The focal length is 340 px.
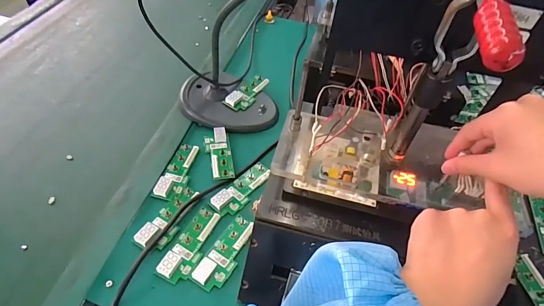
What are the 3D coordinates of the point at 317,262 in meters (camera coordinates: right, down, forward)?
(0.039, 0.094, 0.290)

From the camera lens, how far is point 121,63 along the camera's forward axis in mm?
651

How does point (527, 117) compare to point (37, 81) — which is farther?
point (37, 81)

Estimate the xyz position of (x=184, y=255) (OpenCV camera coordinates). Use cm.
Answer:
(-10.3, 12.1, 39.6)

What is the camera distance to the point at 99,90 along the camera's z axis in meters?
0.59

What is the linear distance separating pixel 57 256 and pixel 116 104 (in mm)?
277

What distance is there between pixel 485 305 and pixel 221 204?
30.2 centimetres

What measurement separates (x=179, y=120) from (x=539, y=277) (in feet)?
1.69

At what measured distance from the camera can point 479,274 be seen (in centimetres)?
24.6

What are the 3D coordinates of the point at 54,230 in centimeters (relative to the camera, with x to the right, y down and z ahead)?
(-26.8, 9.6, 41.3)

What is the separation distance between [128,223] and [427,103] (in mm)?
364

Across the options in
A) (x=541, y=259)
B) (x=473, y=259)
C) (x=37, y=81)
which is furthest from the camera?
(x=37, y=81)

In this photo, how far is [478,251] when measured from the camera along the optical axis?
25.3 centimetres

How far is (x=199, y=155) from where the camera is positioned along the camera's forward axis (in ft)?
1.65

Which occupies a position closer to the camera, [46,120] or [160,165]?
[160,165]

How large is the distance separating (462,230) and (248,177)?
286 millimetres

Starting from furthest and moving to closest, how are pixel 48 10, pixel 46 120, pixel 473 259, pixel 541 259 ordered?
pixel 48 10 → pixel 46 120 → pixel 541 259 → pixel 473 259

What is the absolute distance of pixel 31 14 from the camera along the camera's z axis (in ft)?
2.47

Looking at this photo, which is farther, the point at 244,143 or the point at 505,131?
the point at 244,143

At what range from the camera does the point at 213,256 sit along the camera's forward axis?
398mm

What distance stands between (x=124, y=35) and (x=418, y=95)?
642 mm

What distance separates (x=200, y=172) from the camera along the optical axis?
482mm

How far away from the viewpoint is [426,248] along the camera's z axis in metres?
0.27
